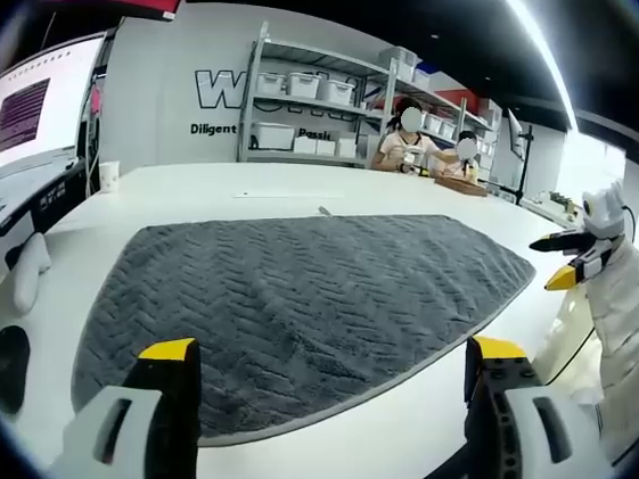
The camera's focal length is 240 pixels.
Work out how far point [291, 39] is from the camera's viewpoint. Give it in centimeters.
Approximately 211.6 cm
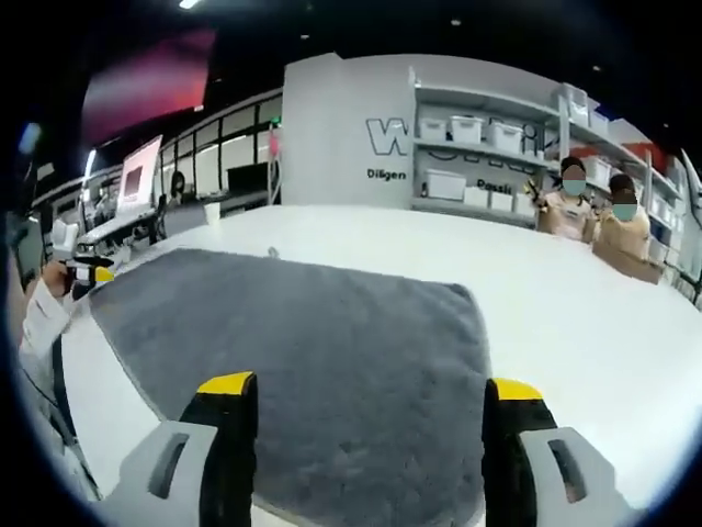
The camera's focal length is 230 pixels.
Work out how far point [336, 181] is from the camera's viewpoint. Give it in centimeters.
Approximately 271.5 cm
